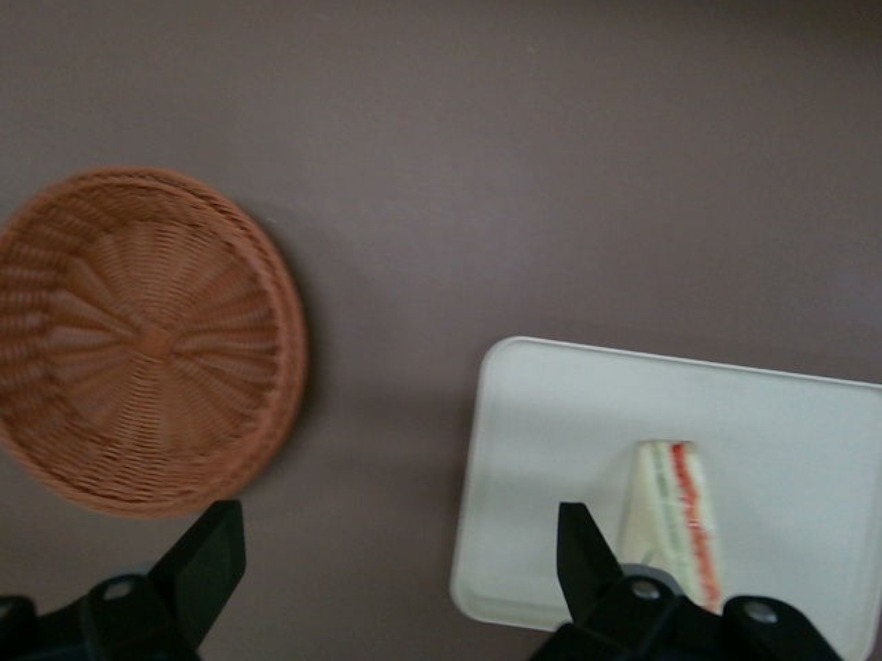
Prompt: The basket at pixel column 138, row 338 closer than 300 mm to the fingertips?
Response: No.

Prompt: Gripper-to-sandwich at pixel column 674, row 517 alignment offset, please.
Response: I'd say 201 mm right and 138 mm down.

Prompt: How far away along the pointing direction is the tray at pixel column 800, row 427 from the gripper fingertips?
Response: About 296 mm, forward only.

Prompt: What is the forward (approach-axis) distance from the jaw tips to the sandwich at pixel column 674, row 517?
Response: Roughly 251 mm.

Prompt: In this wrist-cam shot, is the tray at pixel column 800, row 427 on the left or the right side of the fingers?
Response: The tray at pixel column 800, row 427? right.

